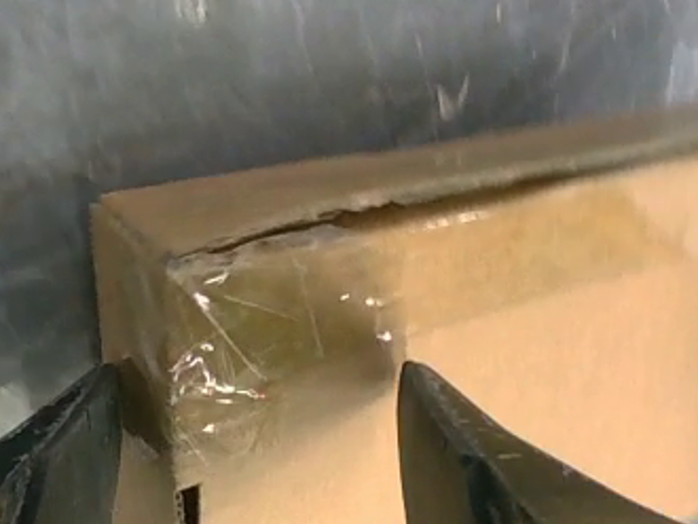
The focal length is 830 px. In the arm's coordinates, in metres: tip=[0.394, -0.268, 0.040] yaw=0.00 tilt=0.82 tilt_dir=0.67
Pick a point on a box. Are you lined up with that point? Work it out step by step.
Box: at (593, 277)
Spot straight below the gripper: (258, 389)
Error right in the picture ≈ 0.075 m
Error up in the picture ≈ 0.008 m
Picture right, in the arm's axes = (cos(yaw), sin(yaw)) = (cos(0.00), sin(0.00)) = (1.000, 0.000)
Picture up, in the arm's axes = (-sin(yaw), cos(yaw)) = (0.000, 1.000)
Move = error right × picture right + error up × picture up = 0.075 × (1.000, 0.000) + 0.008 × (0.000, 1.000) = (0.075, 0.008) m
New position = tip + move = (0.394, -0.268) + (0.075, 0.008) = (0.469, -0.260) m
Length of the move = √(0.075² + 0.008²) = 0.075 m
Lined up (within 0.02 m)? 0.075 ≥ 0.02, so no
